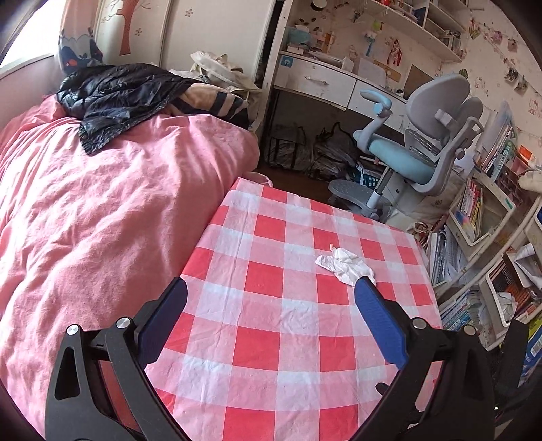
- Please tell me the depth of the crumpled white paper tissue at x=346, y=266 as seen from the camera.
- 13.7 inches
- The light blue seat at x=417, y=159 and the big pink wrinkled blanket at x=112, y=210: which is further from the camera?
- The light blue seat
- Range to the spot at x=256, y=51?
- 30.6 inches
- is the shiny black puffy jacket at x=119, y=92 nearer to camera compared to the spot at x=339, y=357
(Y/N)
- N
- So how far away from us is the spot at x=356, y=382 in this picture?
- 8.0 inches
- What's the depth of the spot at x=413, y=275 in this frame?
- 14.8 inches
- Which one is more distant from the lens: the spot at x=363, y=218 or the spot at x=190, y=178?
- The spot at x=363, y=218
